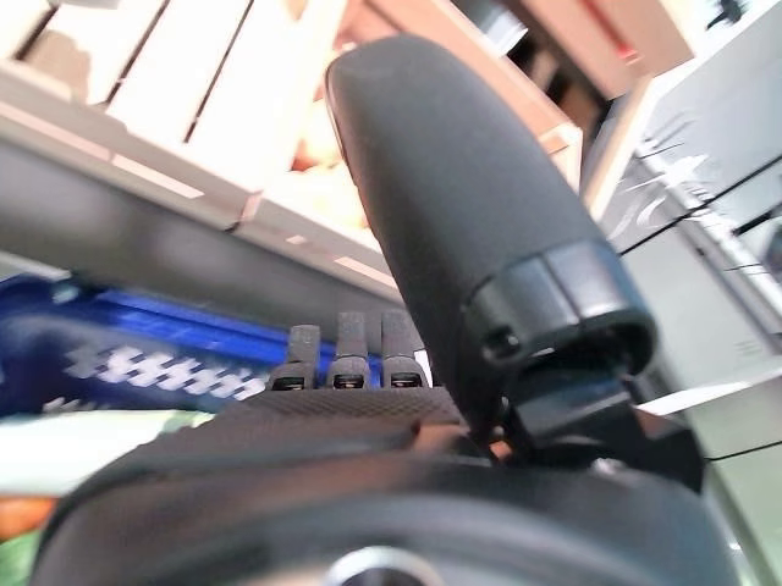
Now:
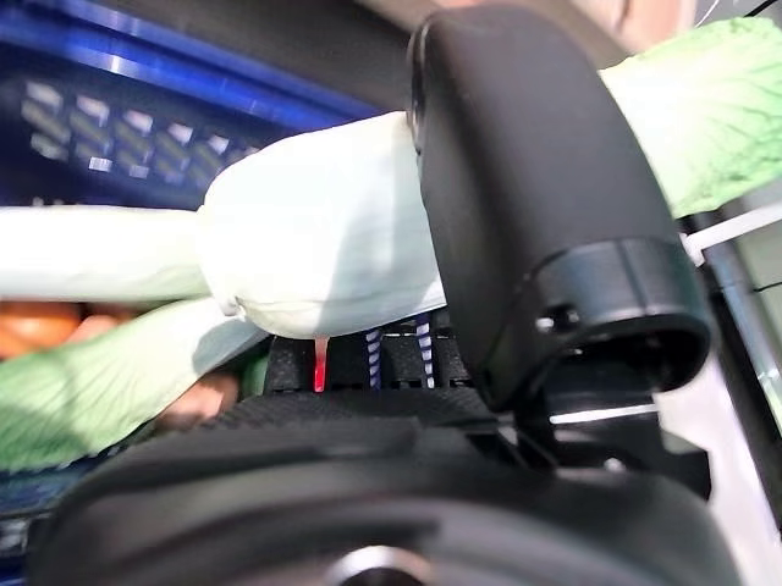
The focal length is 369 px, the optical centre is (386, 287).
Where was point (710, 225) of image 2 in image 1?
[651, 396]
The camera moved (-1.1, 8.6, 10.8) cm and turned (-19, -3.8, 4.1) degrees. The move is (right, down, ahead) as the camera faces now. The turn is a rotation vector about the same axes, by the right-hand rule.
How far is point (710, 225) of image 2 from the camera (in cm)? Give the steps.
Match in image 1: (651, 396)
Lens distortion: small
With the camera's turn undone = (651, 396) rotated by (19, 3.8, -4.1) degrees = (683, 253)
Parallax in y = 253 − 225 = 28 px
Pixels from centre = 253 − 287 = -34 px
Depth = (focal length × move down − pixels from centre × move ahead) / parallax = (369 × 8.6 − (-34) × 10.8) / 28 = (3173.4 − (-367.2)) / 28 = 3540.6 / 28 = 126.5 cm
